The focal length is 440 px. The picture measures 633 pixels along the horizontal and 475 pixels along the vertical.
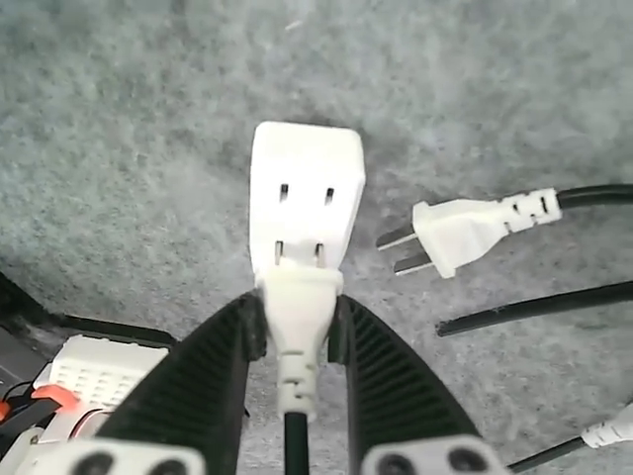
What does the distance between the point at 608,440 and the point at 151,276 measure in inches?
8.25

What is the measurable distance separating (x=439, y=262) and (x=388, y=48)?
6.6 centimetres

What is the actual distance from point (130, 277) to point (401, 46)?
0.142 metres

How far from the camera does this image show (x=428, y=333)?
0.182 m

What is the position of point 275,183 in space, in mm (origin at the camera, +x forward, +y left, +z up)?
(127, 14, 16)

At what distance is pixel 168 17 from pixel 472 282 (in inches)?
5.11

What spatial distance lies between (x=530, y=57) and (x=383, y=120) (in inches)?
1.62

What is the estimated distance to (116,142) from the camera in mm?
151

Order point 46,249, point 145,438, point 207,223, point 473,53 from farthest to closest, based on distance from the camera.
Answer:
point 46,249 > point 207,223 > point 473,53 > point 145,438

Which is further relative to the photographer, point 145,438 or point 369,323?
point 369,323

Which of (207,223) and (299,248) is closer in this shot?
(299,248)

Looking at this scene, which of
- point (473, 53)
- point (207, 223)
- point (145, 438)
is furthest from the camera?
point (207, 223)

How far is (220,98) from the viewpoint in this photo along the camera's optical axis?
0.445 ft

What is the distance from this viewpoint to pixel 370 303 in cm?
17.7

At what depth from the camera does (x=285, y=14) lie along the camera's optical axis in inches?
4.68

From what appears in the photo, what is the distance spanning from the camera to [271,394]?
22.5 cm

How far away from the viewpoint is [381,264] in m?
0.164

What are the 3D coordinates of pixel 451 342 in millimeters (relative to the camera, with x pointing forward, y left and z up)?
(183, -52, -43)

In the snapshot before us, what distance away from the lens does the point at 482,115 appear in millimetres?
127

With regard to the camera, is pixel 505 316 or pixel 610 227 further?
pixel 505 316

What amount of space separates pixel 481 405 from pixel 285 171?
0.148m

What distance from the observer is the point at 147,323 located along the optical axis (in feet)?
0.676

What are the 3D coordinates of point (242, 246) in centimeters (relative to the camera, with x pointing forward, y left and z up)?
(17.0, 3.2, -0.3)
